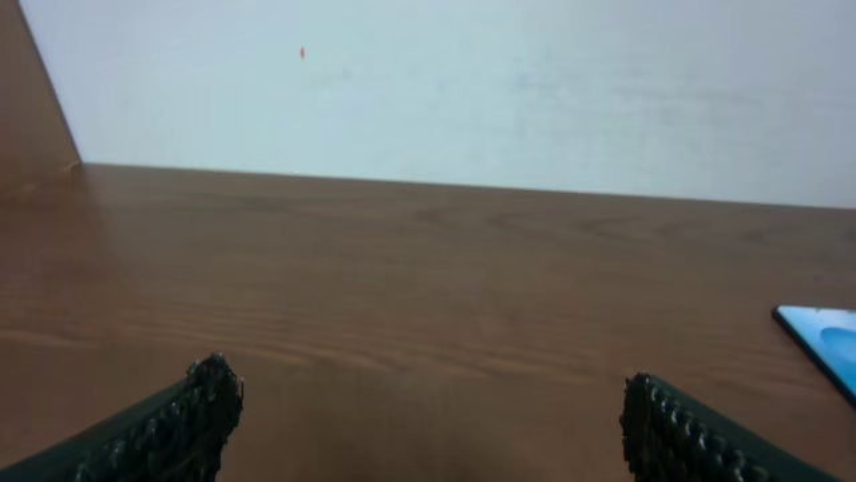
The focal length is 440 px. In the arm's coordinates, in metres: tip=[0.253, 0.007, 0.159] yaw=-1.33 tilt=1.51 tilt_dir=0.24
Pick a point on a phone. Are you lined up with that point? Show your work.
Phone: pixel (821, 327)
Going straight down, the gripper lands: below the picture
Gap right in the picture ≈ 0.345 m
Gap up in the picture ≈ 0.221 m
Picture right, in the arm's axes = (cos(yaw), sin(yaw)) = (cos(-1.33), sin(-1.33)) = (0.238, -0.971)
Picture up, in the arm's axes = (-sin(yaw), cos(yaw)) = (0.971, 0.238)
Move = gap right × picture right + gap up × picture up = 0.345 × (0.238, -0.971) + 0.221 × (0.971, 0.238) = (0.297, -0.282) m
Goal = tip + move = (0.253, 0.007) + (0.297, -0.282) = (0.550, -0.275) m
Distance to move = √(0.297² + (-0.282)²) = 0.410 m
Lined up (within 0.02 m)? 0.410 ≥ 0.02, so no
